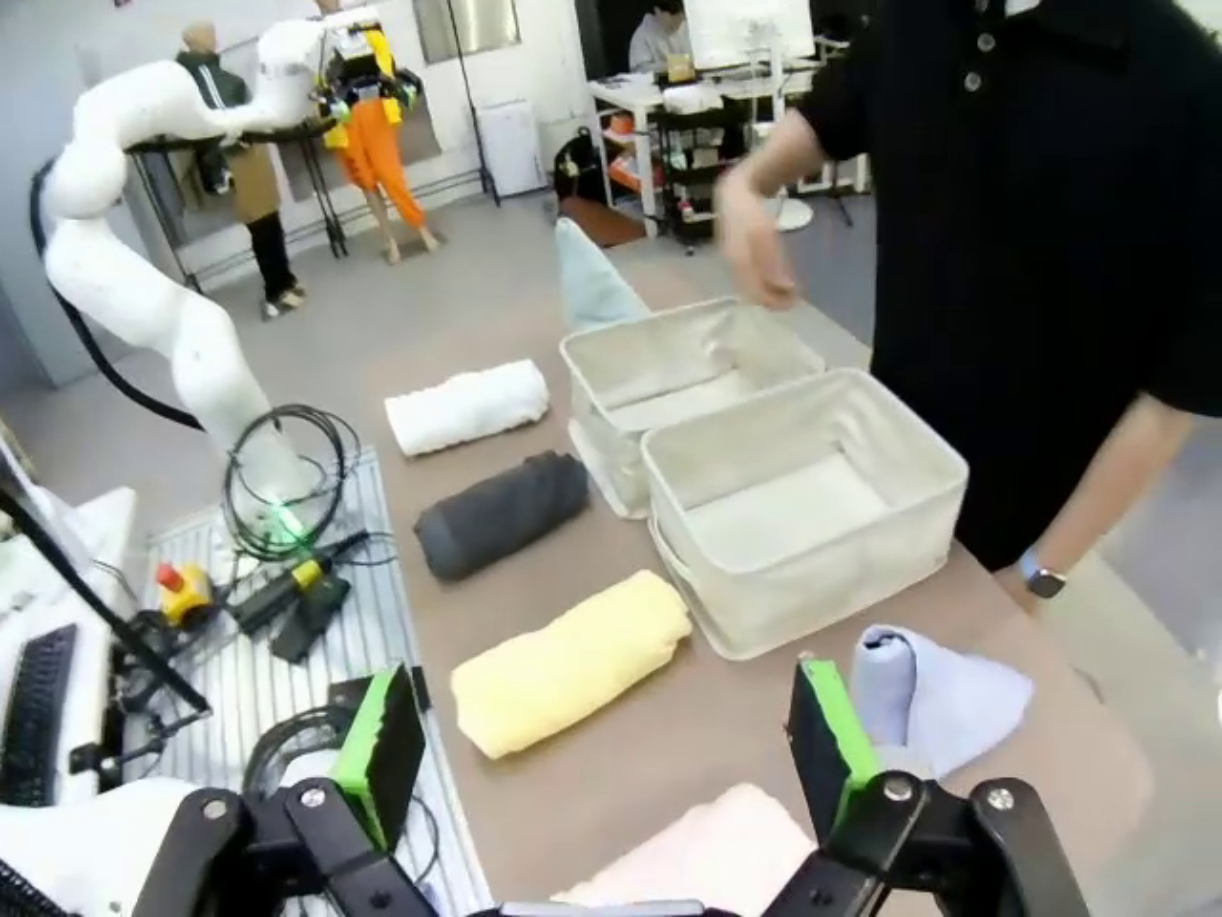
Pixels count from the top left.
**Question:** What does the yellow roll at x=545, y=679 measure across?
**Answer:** 90 mm

